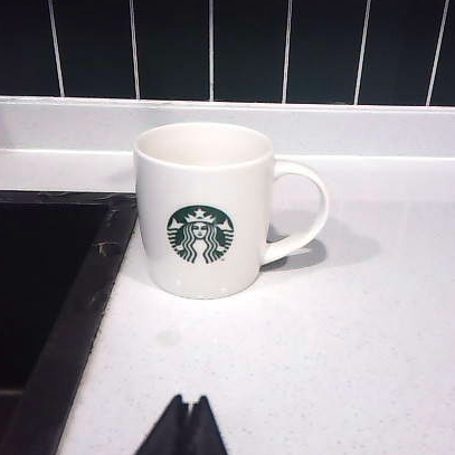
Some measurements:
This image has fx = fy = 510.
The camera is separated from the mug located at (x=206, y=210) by 28.7 centimeters.
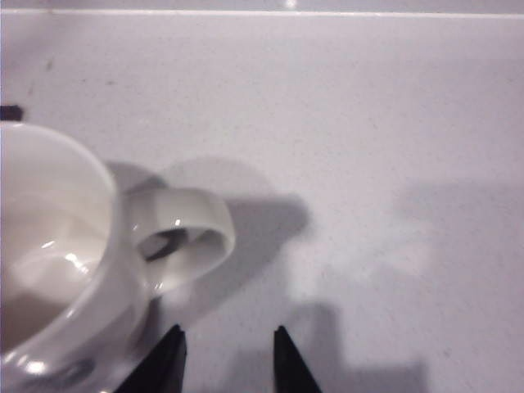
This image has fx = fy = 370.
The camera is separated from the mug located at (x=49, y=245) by 19.2 centimeters.
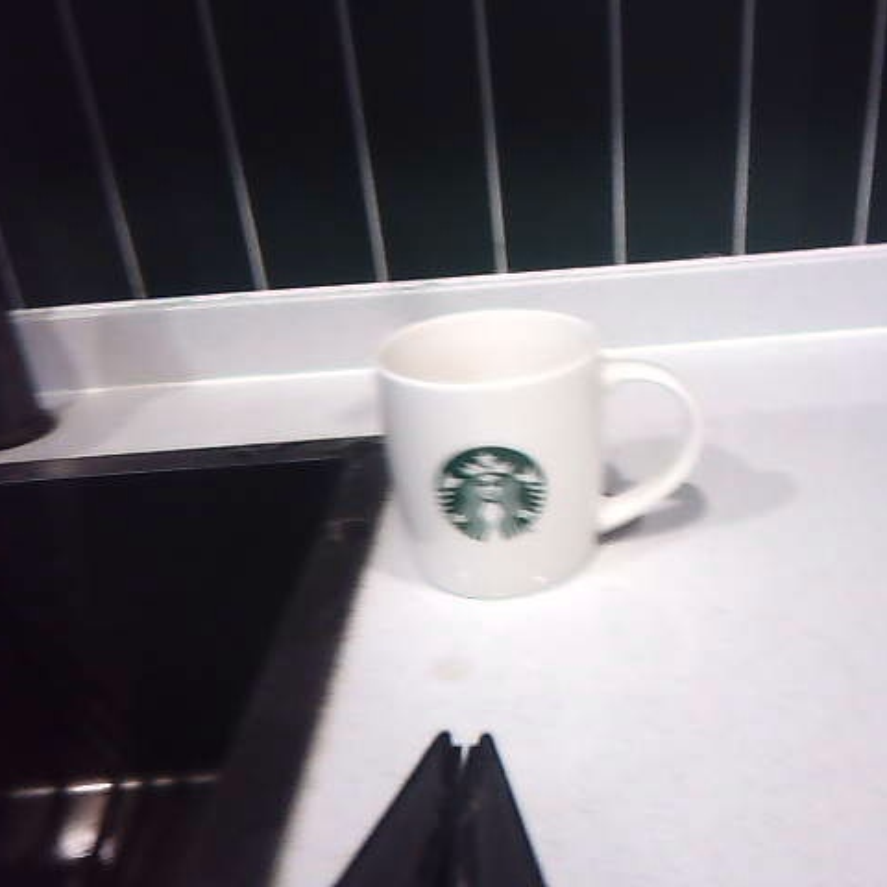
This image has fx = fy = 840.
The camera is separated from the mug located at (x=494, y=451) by 29.1 centimeters.
